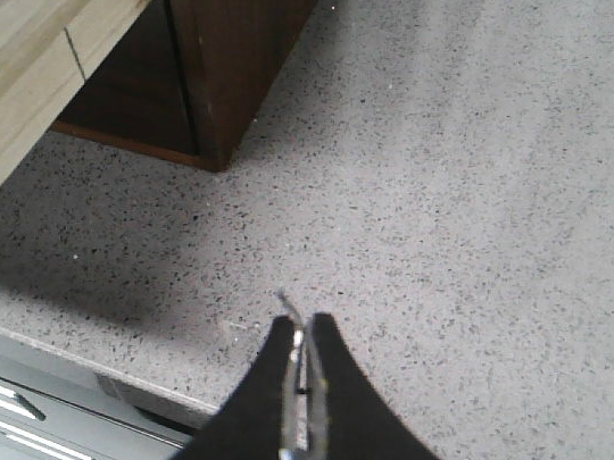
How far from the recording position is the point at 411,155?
0.34 meters

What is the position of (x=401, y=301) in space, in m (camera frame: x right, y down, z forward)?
(0.047, 0.035, 0.279)

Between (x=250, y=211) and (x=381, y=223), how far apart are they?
7.2cm

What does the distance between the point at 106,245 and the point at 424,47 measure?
0.26 meters

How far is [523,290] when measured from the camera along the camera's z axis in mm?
283

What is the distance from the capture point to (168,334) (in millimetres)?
267

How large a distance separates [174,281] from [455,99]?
0.705 ft

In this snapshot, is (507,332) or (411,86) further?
(411,86)

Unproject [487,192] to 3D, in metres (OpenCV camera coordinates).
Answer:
(0.103, -0.022, 0.318)

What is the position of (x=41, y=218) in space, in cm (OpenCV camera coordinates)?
(-14.4, -0.6, 30.5)

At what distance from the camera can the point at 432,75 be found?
378 millimetres

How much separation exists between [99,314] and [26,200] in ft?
0.29

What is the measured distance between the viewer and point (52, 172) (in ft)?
1.06

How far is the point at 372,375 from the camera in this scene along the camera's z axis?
10.13 inches

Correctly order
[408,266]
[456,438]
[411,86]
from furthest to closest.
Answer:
[411,86] > [408,266] > [456,438]

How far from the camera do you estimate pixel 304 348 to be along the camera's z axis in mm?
102

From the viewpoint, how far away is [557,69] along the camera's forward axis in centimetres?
38.2

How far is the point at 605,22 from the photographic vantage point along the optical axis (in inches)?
16.36

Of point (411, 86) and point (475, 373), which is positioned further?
point (411, 86)

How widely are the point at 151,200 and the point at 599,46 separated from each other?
13.04 inches

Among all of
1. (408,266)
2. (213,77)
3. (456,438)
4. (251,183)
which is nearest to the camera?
(456,438)

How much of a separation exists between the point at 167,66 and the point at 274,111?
4.06 inches

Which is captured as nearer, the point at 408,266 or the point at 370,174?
the point at 408,266
